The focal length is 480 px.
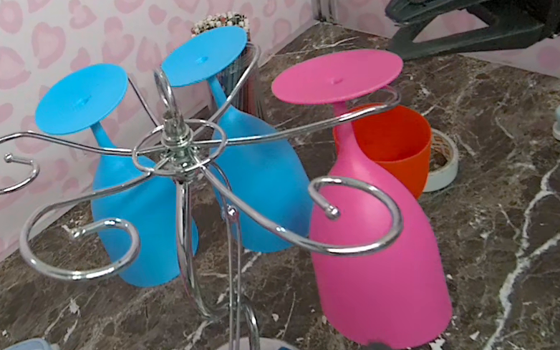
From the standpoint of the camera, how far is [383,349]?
0.103 meters

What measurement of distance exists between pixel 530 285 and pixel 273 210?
296 mm

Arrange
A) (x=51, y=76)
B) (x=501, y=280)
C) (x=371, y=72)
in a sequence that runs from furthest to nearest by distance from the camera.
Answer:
(x=51, y=76)
(x=501, y=280)
(x=371, y=72)

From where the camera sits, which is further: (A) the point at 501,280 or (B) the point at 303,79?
(A) the point at 501,280

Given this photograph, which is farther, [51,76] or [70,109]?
[51,76]

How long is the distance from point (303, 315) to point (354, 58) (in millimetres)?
322

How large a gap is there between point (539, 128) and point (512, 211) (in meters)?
0.143

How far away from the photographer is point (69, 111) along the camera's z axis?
32.0 cm

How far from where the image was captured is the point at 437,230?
0.643 metres

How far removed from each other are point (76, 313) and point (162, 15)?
0.455 meters

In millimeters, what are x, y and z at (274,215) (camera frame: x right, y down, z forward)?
(-9, 30, 423)

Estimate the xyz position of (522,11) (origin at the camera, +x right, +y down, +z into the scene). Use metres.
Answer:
(0.139, -0.097, 0.345)

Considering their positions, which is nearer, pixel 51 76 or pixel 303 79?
pixel 303 79

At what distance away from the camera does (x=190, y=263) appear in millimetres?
308

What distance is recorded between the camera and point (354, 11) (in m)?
1.034

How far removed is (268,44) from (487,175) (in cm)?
45.9

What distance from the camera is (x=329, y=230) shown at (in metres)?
0.351

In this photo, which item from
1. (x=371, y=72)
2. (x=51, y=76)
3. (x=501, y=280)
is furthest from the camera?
(x=51, y=76)

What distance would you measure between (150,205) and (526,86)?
0.609 metres

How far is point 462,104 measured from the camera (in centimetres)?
78.6

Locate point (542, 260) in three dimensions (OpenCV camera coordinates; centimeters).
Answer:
(24.2, 7.1, 60.8)

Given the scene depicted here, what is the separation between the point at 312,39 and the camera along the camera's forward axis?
0.964 meters

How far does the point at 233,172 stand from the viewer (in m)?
0.414
